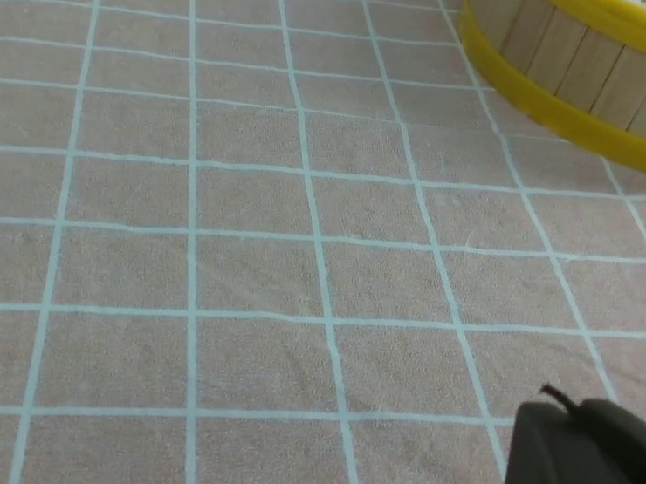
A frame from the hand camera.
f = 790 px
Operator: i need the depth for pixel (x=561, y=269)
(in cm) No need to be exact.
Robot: 32 cm
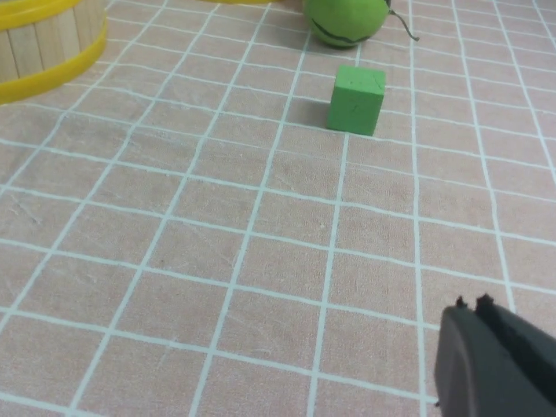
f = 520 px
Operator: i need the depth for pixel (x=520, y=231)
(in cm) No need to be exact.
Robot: 32 cm
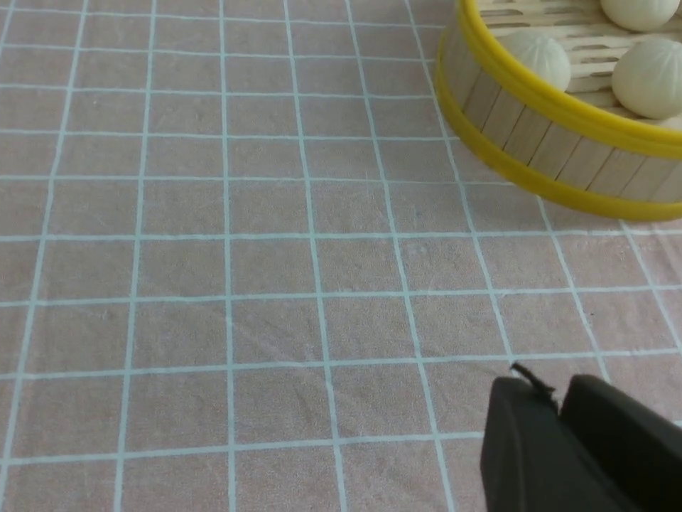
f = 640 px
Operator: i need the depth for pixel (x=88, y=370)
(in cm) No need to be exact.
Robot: 30 cm
